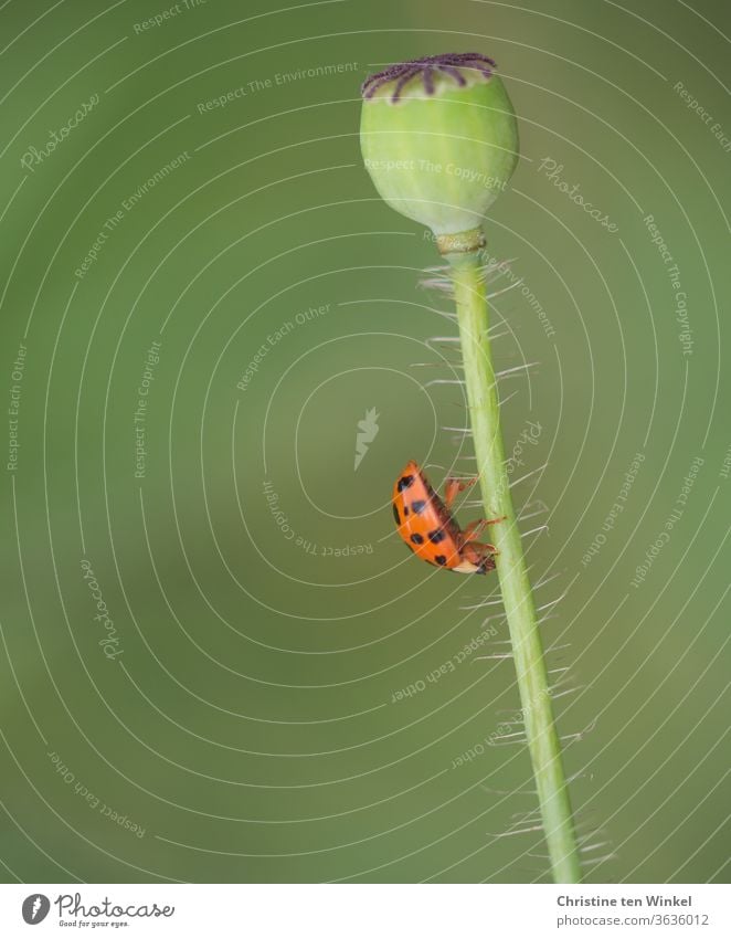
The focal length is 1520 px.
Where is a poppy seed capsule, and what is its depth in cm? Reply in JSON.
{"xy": [440, 143], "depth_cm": 9.0}
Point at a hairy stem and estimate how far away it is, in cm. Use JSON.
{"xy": [512, 569], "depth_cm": 9.3}
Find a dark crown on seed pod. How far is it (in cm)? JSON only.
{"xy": [428, 72], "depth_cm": 8.9}
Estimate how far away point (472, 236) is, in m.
0.10
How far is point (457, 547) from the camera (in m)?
0.12
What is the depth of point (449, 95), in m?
0.09
